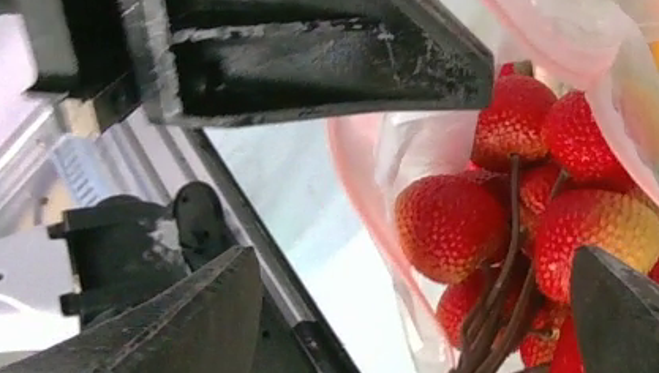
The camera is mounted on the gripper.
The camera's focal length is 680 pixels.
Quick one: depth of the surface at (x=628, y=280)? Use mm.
111
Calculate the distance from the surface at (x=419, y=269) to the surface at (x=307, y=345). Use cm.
28.0
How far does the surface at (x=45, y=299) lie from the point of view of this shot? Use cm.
39.2
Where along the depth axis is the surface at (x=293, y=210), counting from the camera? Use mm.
531
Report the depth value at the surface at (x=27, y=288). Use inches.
15.5
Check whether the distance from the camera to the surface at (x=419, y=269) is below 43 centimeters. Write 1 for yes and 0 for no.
1
